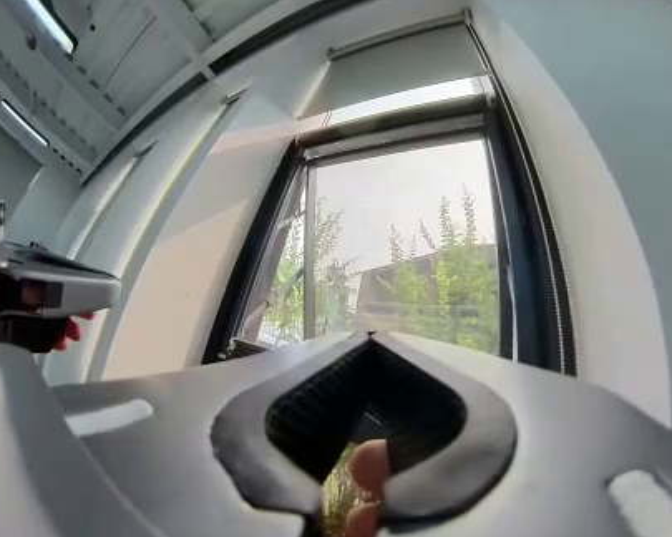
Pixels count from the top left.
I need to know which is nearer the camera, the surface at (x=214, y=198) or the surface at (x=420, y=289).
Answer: the surface at (x=214, y=198)
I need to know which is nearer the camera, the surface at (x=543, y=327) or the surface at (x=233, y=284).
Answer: the surface at (x=543, y=327)
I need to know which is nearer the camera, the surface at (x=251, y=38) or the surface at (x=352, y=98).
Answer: the surface at (x=352, y=98)
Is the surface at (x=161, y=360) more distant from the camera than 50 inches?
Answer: no
